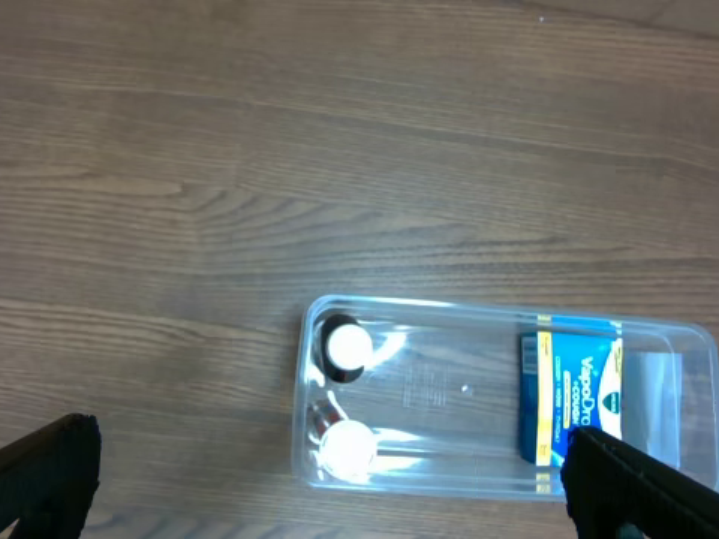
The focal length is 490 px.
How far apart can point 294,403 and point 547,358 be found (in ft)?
0.727

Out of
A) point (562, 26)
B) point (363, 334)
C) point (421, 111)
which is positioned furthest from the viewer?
point (562, 26)

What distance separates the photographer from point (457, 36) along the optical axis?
1.689ft

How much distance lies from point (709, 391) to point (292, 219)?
0.440 m

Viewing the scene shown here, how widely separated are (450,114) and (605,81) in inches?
7.26

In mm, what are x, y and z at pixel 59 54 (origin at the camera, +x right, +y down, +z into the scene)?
(-282, -202, 436)

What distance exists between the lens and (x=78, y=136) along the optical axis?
16.78 inches

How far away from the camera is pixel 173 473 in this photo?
393mm

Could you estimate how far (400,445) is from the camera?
16.97 inches

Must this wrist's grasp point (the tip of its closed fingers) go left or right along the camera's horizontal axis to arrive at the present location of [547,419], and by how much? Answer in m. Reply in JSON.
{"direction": "right", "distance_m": 0.164}

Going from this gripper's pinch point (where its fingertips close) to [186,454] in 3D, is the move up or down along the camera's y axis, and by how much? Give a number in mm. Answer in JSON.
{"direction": "down", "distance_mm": 121}

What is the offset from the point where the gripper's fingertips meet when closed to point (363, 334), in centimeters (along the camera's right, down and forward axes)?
(0.9, 0.9, 22.7)

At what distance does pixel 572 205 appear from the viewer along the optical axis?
0.504 m

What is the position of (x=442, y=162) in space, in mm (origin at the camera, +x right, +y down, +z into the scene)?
(81, -106, 486)

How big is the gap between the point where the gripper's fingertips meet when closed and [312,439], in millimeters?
341

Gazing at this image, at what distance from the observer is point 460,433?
1.452 ft

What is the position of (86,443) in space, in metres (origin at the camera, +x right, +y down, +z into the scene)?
(-0.052, 0.033, 0.088)

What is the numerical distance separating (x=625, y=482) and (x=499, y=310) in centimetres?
40.1

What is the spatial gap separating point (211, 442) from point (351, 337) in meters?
0.176

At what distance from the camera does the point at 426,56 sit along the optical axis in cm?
50.4

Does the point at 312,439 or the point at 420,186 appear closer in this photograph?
the point at 312,439

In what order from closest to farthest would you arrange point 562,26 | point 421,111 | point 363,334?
point 363,334, point 421,111, point 562,26

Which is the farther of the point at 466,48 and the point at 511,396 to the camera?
the point at 466,48

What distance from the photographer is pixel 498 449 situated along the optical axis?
446mm

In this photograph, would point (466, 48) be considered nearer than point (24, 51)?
No

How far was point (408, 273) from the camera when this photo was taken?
460mm

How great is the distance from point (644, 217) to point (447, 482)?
1.098ft
